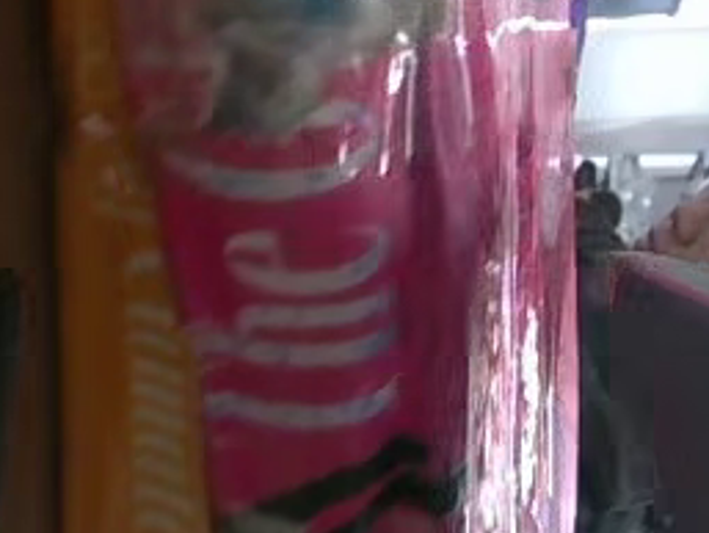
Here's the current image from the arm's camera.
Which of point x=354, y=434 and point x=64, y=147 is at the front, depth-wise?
point x=354, y=434

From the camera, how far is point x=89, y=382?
11.5 cm

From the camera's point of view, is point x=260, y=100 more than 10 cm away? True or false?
false

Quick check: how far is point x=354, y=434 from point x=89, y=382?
4.0 cm

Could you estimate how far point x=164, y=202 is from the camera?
8.2 cm

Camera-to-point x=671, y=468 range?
9.1 cm

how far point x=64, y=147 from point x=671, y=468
6.3 cm

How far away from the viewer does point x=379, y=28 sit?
7.6 cm

